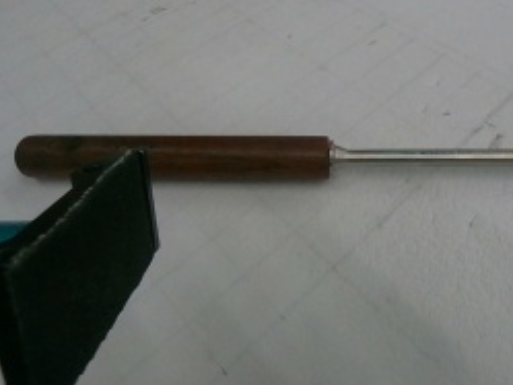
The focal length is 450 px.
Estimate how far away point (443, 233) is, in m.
0.163
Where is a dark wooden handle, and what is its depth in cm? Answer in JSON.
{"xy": [176, 155], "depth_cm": 17.3}
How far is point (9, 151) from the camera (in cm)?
19.6
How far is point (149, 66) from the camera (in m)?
0.228
